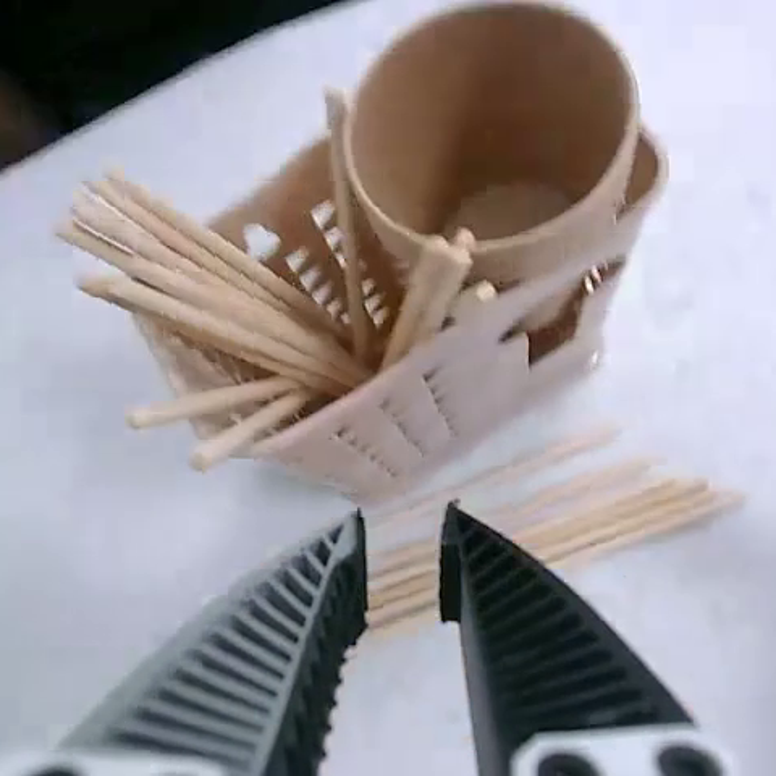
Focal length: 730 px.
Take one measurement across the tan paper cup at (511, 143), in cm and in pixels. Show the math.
Actual span ≈ 7.4 cm
Opposite edges: (353, 107), (629, 170)
Apparent span = √((629 - 353)² + (170 - 107)²) = 283 px
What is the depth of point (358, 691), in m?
0.330
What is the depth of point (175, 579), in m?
0.356
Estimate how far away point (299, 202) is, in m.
0.234
